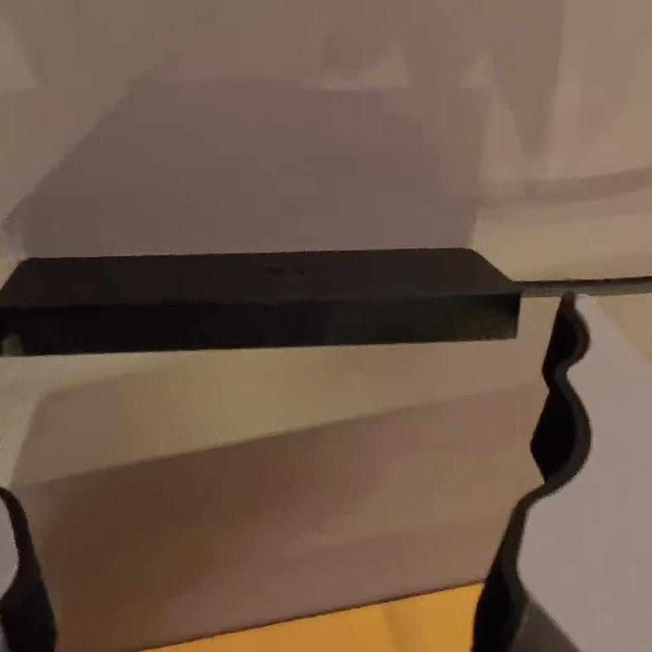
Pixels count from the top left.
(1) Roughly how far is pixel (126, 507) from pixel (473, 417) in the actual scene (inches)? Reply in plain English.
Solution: 4.2 in or so.
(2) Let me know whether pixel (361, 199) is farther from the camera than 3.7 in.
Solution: Yes.
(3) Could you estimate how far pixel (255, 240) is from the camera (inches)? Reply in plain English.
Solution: 6.2 in.
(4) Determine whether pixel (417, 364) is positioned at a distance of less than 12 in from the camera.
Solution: Yes.
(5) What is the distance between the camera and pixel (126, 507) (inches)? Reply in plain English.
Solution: The depth is 7.7 in.
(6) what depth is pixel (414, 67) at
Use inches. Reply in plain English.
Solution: Pixel (414, 67) sits about 5.7 in away.
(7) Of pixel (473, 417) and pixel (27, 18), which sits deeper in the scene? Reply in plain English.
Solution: Farther: pixel (473, 417)
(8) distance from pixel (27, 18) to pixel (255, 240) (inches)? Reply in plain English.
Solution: That's roughly 2.5 in.
